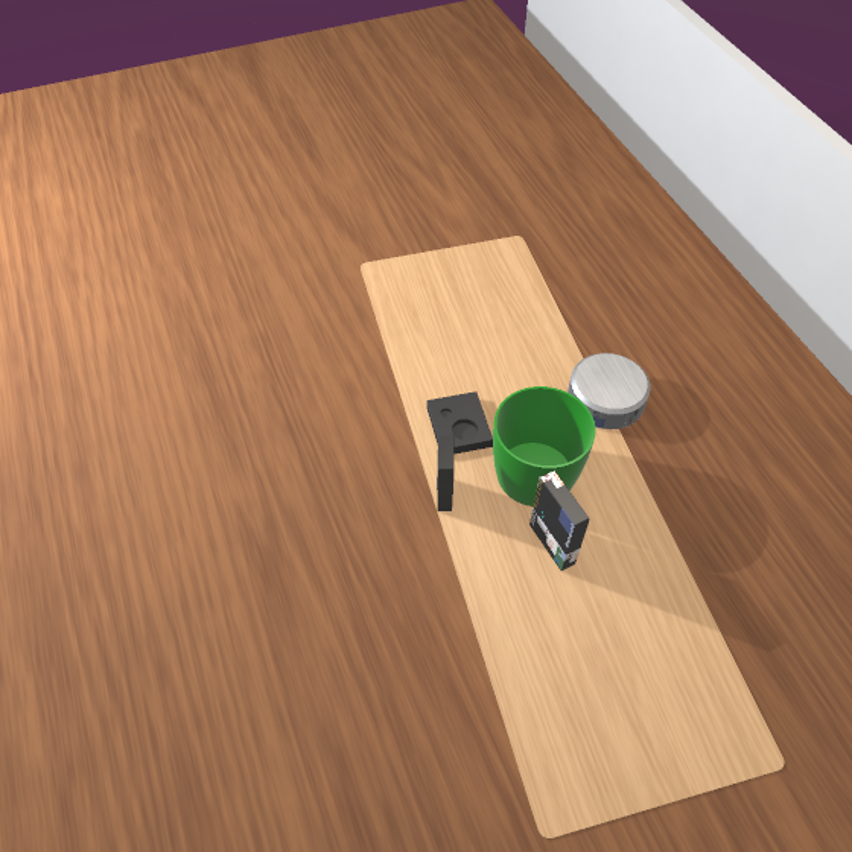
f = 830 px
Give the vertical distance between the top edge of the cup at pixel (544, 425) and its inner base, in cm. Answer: 8 centimeters
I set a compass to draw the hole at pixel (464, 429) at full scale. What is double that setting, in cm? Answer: 3 centimeters
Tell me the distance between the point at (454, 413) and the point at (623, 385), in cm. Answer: 18 centimeters
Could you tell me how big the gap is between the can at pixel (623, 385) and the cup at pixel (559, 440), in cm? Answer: 4 centimeters
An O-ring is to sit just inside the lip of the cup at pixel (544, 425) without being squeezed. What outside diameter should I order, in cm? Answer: 9 centimeters
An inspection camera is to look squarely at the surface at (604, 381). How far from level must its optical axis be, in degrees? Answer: 90 degrees
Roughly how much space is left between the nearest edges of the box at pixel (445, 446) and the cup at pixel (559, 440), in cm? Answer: 4 centimeters
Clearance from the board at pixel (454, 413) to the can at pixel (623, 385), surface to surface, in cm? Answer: 10 centimeters
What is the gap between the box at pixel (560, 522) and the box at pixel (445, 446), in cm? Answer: 8 centimeters
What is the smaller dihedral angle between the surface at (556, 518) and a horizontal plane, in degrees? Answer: 90 degrees
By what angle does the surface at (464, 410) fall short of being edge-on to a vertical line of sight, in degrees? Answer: 90 degrees
